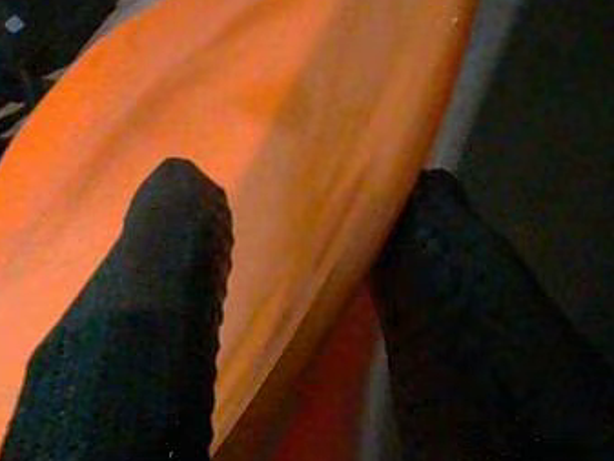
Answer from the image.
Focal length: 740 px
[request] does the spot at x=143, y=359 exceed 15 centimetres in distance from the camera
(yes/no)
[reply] No.
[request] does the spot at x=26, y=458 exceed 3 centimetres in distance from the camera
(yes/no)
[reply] Yes.
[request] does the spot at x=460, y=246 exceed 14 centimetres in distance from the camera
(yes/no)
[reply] No.
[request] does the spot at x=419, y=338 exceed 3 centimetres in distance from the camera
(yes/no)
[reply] Yes.
